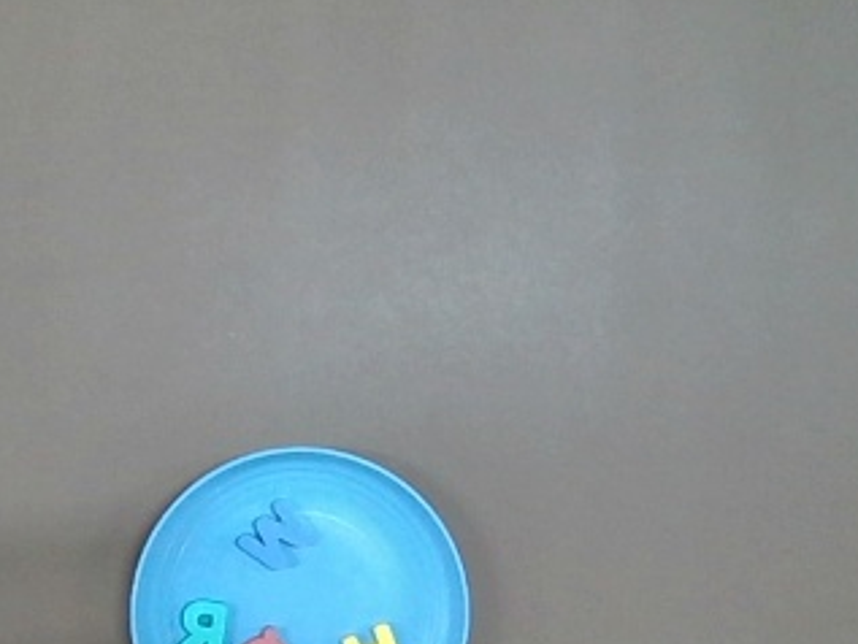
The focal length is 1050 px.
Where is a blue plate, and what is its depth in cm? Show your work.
Position in the image: (301, 580)
Opposite edges: (131, 614), (469, 614)
Apparent span = 469 - 131 = 338 px
Actual span: about 19.7 cm
Distance from the camera = focal length * actual span / apparent span = 1050 * 19.7 / 338 = 61.2 cm
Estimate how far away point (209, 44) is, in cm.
60.4
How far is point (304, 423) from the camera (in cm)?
62.2
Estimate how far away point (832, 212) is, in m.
0.617
